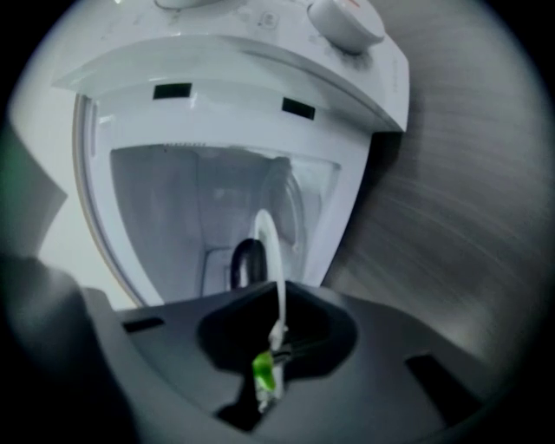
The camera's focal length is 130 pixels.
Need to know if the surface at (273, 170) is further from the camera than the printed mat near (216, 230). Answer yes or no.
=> I don't see a printed mat.
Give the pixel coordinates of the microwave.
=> (346, 112)
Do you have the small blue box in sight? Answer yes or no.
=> no
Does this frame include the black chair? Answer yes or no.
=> no
